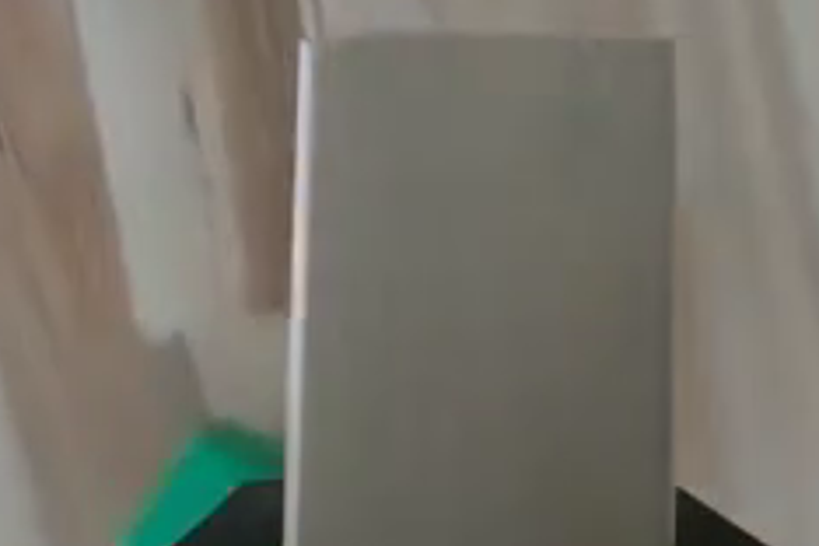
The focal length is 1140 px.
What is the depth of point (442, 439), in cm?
8.6
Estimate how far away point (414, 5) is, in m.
0.203
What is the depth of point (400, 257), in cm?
8.7
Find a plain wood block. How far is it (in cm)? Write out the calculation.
Position in the image: (484, 264)
Endpoints: (292, 430), (670, 438)
Apparent size = sqrt((670 - 292)^2 + (438 - 430)^2) = 378 px
Real size: about 2.9 cm
Distance from the camera = focal length * real size / apparent size = 1140 * 2.9 / 378 = 8.7 cm
